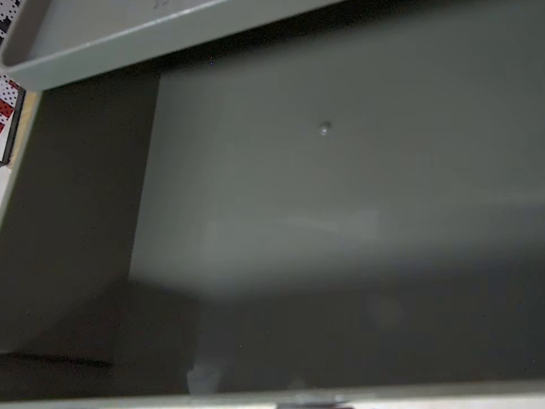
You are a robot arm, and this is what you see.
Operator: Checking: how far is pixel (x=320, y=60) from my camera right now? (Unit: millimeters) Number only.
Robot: 161
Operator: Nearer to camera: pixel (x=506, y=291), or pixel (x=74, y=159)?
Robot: pixel (x=506, y=291)
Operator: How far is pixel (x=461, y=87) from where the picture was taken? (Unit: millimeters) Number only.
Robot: 131
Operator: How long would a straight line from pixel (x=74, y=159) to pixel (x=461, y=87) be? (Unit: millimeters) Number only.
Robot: 145
